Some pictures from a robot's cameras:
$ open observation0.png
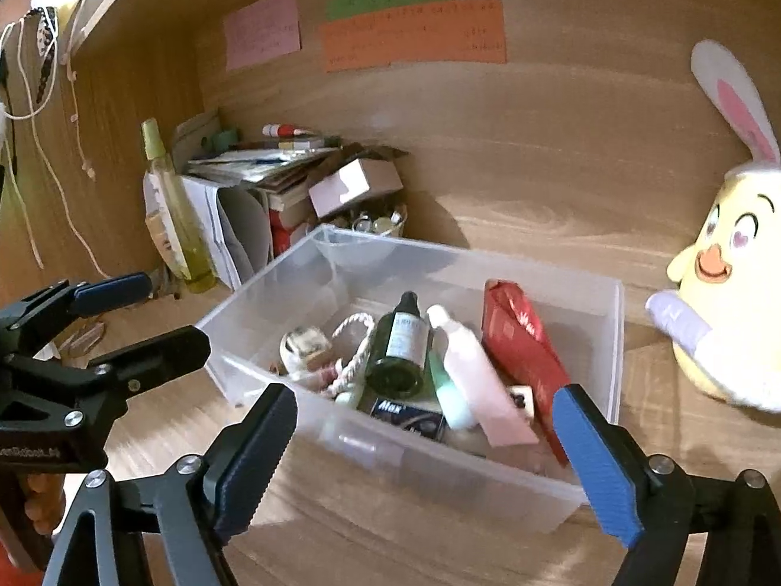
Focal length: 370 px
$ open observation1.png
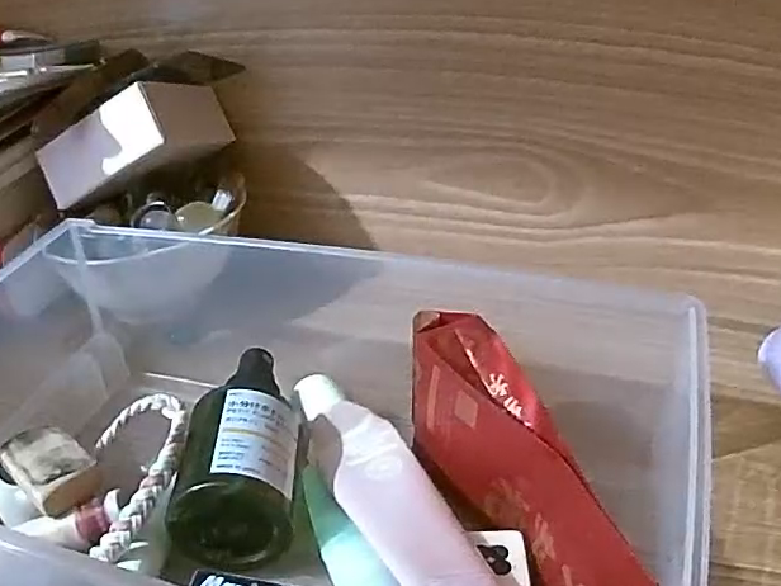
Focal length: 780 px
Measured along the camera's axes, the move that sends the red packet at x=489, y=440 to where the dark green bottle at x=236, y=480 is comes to 78 mm left, 12 mm down and 0 mm back.
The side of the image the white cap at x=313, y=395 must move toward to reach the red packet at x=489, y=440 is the right.
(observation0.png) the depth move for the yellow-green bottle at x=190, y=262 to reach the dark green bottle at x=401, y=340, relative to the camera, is closer
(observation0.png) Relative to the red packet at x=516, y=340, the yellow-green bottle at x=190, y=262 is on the left in the image.
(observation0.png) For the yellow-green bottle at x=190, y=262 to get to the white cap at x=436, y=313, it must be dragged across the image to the right.
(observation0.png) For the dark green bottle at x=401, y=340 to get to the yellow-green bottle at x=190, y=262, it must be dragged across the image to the left.
